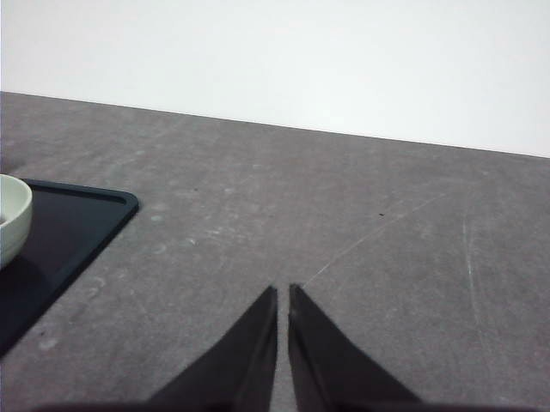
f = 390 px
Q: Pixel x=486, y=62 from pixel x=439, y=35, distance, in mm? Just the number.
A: 91
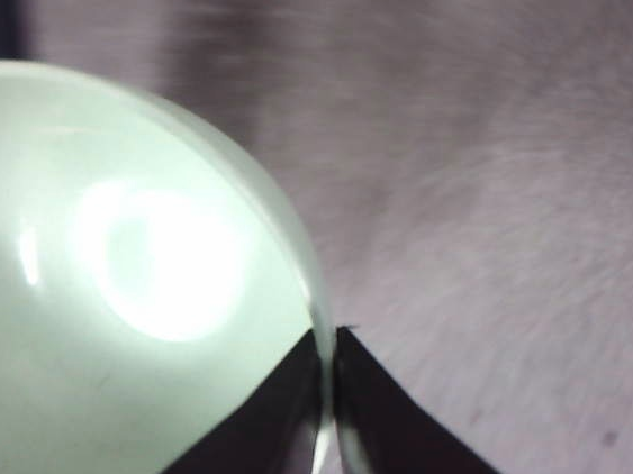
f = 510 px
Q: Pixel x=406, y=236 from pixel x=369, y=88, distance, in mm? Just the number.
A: 61
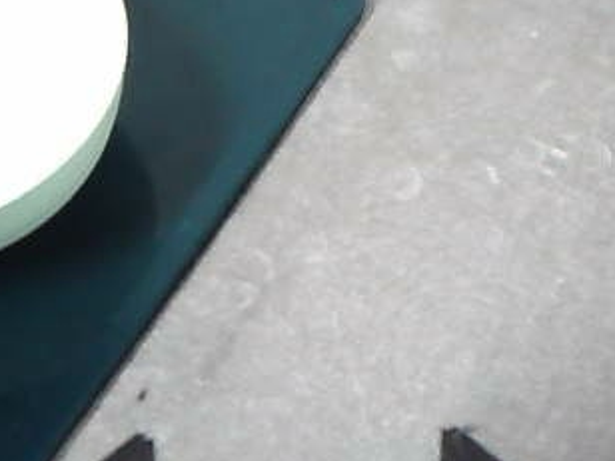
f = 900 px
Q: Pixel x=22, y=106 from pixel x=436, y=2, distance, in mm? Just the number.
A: 166
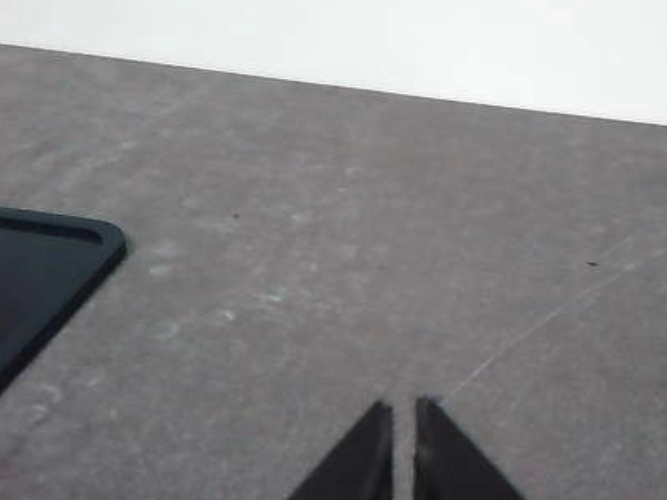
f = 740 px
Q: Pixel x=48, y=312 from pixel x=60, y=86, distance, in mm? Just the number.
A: 376
